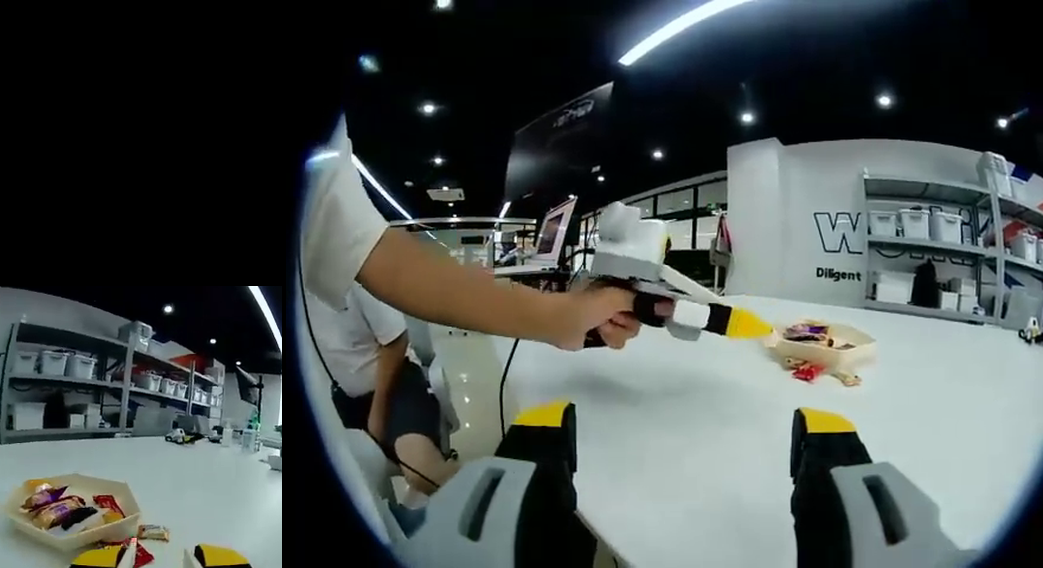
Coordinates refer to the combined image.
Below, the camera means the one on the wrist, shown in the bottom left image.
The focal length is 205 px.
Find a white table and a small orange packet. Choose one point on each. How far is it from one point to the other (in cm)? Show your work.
White table: at (253, 505), depth ≈ 37.9 cm
Small orange packet: at (154, 532), depth ≈ 25.1 cm
Offset across the image ≈ 19.8 cm
Depth offset = 37.9 - 25.1 = 12.8 cm
Distance = √(offset across the image² + depth offset²) = √(19.8² + 12.8²) = 23.6 cm
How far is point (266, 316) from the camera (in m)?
2.104
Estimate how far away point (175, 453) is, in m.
0.910
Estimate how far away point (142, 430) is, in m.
2.313
